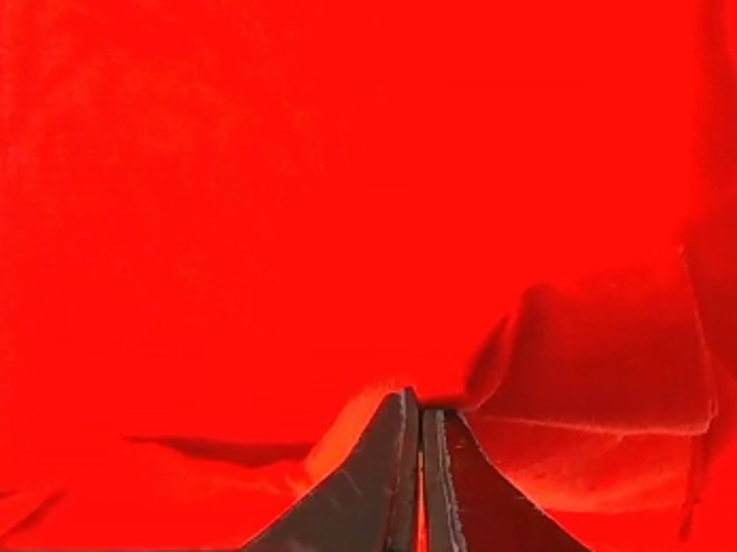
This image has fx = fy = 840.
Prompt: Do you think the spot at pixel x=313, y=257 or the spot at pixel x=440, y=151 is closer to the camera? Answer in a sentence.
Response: Looking at the spot at pixel x=313, y=257 and the spot at pixel x=440, y=151, what sits nearer the lens is the spot at pixel x=440, y=151.

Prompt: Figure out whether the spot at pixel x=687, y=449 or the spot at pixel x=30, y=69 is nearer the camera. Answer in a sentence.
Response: Out of the spot at pixel x=30, y=69 and the spot at pixel x=687, y=449, closest to the camera is the spot at pixel x=687, y=449.

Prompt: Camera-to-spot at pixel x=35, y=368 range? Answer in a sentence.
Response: The distance between the lens and the spot at pixel x=35, y=368 is 505 millimetres.

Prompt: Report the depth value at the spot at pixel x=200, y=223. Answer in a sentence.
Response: The camera sees the spot at pixel x=200, y=223 at a depth of 379 millimetres.

